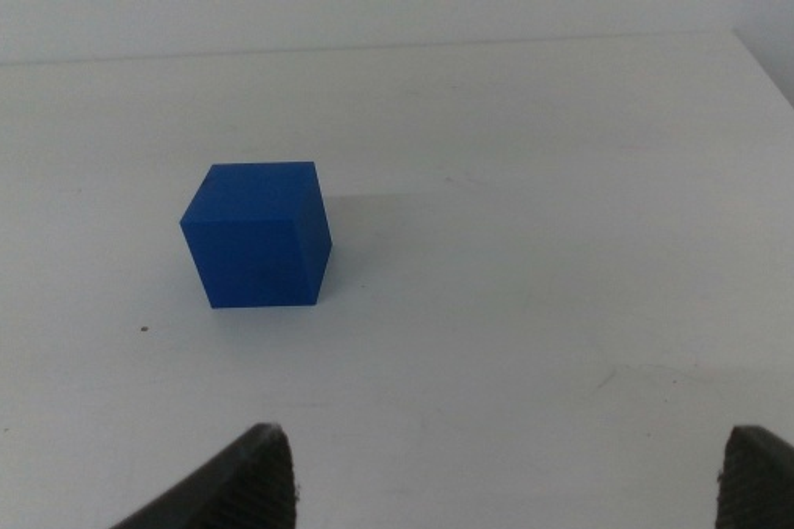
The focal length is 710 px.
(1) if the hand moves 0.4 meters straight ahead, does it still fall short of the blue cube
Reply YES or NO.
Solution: NO
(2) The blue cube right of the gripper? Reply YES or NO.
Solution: NO
